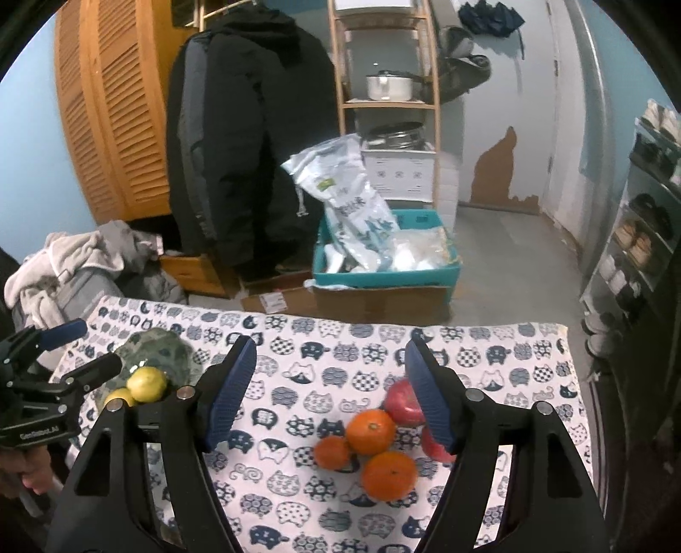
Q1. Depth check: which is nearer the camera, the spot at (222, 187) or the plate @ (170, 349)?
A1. The plate @ (170, 349).

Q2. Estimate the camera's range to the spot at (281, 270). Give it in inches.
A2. Around 38.8in.

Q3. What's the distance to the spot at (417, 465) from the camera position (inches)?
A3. Around 10.5in.

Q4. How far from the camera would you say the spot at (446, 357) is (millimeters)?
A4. Around 370mm.

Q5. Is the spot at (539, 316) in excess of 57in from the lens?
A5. Nope.

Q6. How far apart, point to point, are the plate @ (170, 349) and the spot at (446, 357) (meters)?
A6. Around 0.513m.

